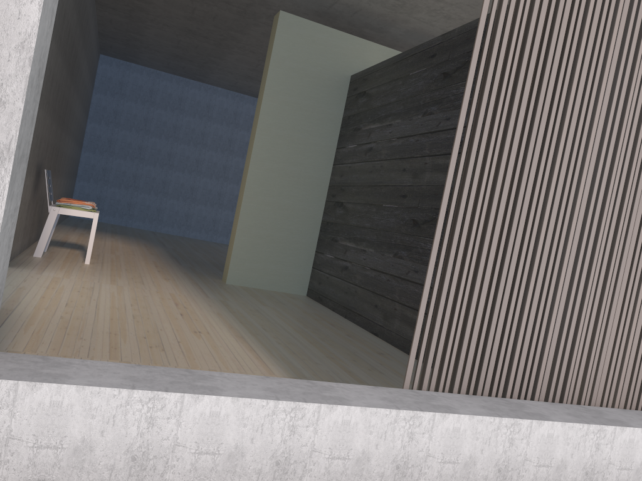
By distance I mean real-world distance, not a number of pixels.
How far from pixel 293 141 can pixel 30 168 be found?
2.20 meters

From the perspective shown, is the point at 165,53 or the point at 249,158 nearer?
the point at 249,158

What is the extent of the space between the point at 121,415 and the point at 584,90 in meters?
1.69

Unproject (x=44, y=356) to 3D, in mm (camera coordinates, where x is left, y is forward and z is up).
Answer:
(645, 1298, -271)

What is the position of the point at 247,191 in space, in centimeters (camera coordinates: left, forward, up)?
(67, 504, 45)

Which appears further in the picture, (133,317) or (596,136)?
(133,317)

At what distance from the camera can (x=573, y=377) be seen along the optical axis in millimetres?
1918

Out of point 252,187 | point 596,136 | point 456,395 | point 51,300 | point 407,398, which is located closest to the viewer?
point 407,398

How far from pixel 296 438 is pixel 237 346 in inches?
60.4

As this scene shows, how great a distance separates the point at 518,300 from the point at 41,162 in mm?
4119

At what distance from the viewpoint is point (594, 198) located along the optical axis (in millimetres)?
1873

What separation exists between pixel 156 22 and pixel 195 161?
334cm

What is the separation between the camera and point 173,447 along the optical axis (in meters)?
1.24

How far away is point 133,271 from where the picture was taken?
4666 mm

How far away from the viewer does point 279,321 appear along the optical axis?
3745 mm

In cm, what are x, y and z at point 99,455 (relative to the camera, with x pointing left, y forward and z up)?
(47, 119, -46)

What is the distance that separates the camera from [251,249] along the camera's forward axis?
5.11 meters

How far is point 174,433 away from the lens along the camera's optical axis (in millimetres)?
1241

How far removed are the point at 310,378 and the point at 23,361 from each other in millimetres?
1466

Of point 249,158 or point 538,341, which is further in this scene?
point 249,158

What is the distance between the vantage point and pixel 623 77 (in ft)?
6.19

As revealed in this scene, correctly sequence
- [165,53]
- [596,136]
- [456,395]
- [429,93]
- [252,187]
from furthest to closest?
[165,53] > [252,187] > [429,93] > [596,136] > [456,395]

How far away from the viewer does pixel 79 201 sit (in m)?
4.54
